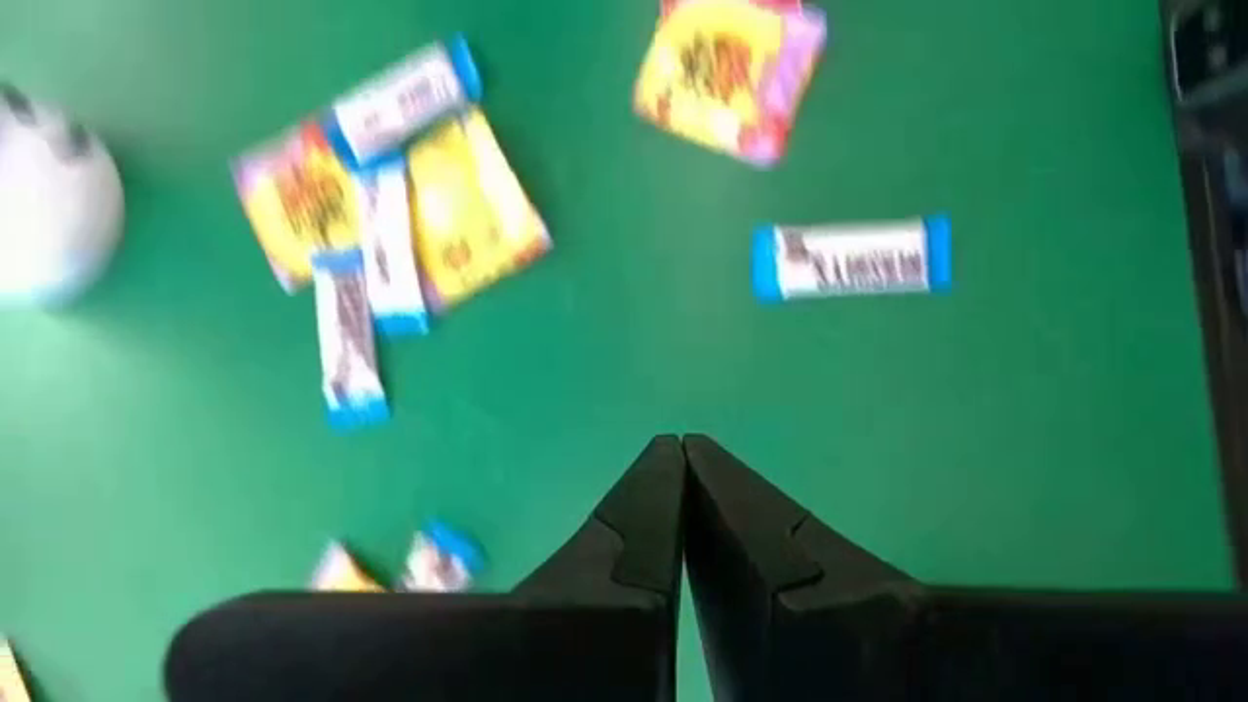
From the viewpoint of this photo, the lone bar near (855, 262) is 32 centimeters away.
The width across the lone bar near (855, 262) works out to 4 centimeters.
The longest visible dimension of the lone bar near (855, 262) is 10 centimeters.
